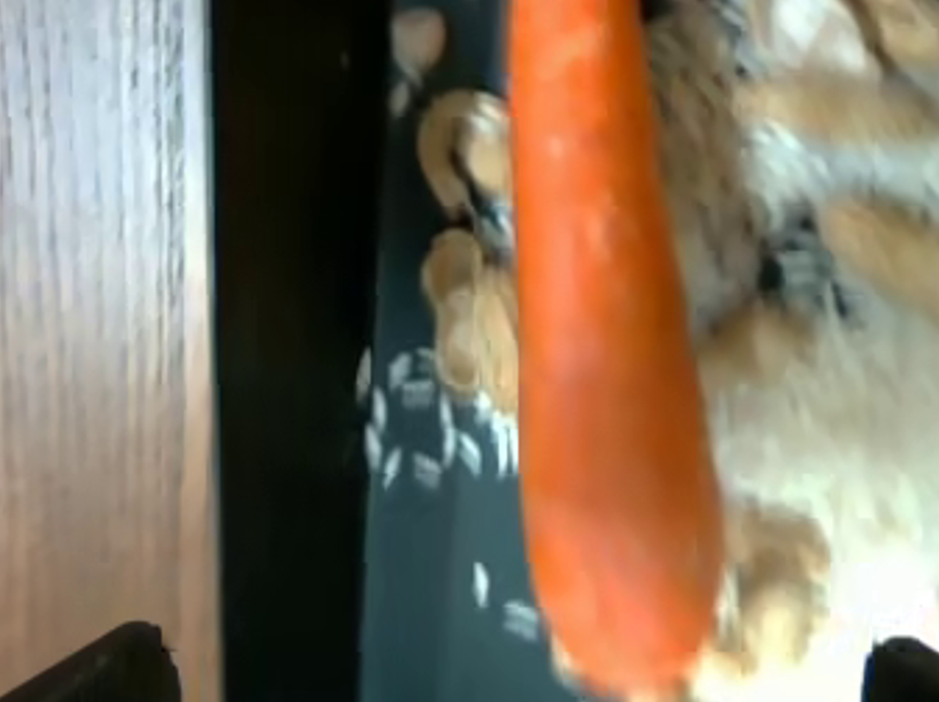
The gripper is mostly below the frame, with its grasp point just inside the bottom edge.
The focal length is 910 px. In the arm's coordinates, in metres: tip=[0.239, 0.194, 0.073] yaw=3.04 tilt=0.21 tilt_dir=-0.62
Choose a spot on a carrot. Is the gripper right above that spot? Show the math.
Carrot: pixel (614, 474)
Where the gripper would land: (565, 493)
Gap right in the image ≈ 0.007 m
Gap up in the image ≈ 0.004 m
Image right, in the arm's axes = (cos(yaw), sin(yaw)) = (cos(3.04), sin(3.04)) = (-0.995, 0.101)
Image up, in the arm's axes = (-sin(yaw), cos(yaw)) = (-0.101, -0.995)
Move = gap right · image right + gap up · image up = 0.007 · (-0.995, 0.101) + 0.004 · (-0.101, -0.995) = (-0.007, -0.003) m
Target = tip + move = (0.239, 0.194) + (-0.007, -0.003) = (0.232, 0.191) m
Length of the move = √((-0.007)² + (-0.003)²) = 0.008 m
Lined up (within 0.02 m)? 0.008 < 0.02, so yes
